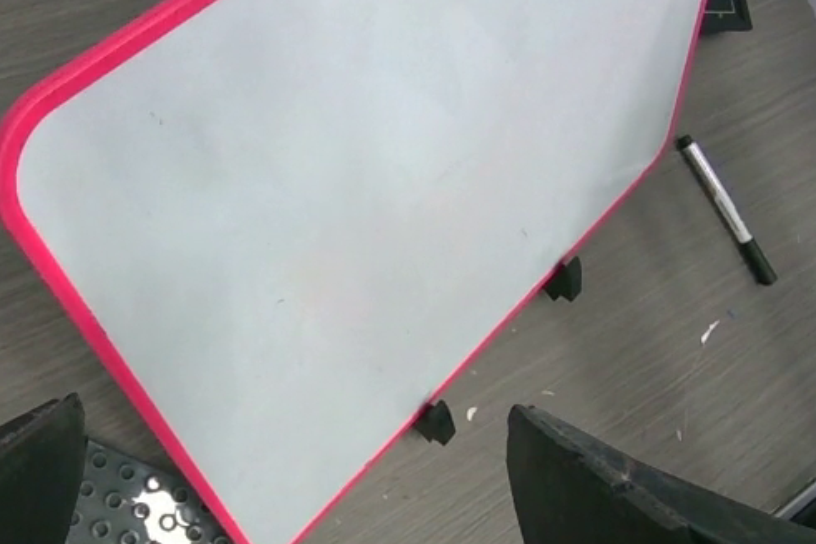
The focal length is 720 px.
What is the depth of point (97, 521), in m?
0.377
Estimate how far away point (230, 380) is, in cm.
28.2
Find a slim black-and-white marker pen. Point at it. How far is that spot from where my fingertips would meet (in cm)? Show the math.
Where the fingertips would meet: at (293, 413), depth ≈ 14.9 cm
Slim black-and-white marker pen: at (690, 148), depth ≈ 57.5 cm
Forward = object depth - fingertip depth = 57.5 - 14.9 = 42.6 cm
Right of the fingertips ≈ 31.3 cm
Down from the fingertips ≈ -16.2 cm
Distance = √(forward² + right² + down²) = √(42.6² + 31.3² + (-16.2)²) = 55.3 cm
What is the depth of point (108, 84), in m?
0.180
